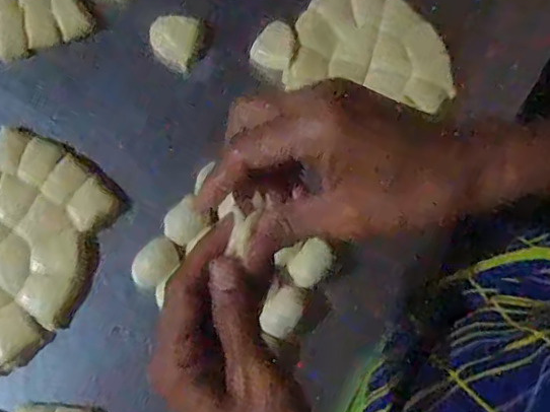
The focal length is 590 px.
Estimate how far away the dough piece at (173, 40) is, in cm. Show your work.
Opposite edges: (178, 14), (178, 73)
Actual span ~ 5.5 cm
Apparent span = 73 - 14 = 59 px
Distance from the camera = focal length * actual span / apparent span = 590 * 5.5 / 59 = 55.0 cm
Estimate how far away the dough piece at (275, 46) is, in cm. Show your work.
Opposite edges: (277, 20), (277, 72)
Actual span ~ 4.9 cm
Apparent span = 72 - 20 = 52 px
Distance from the camera = focal length * actual span / apparent span = 590 * 4.9 / 52 = 55.6 cm
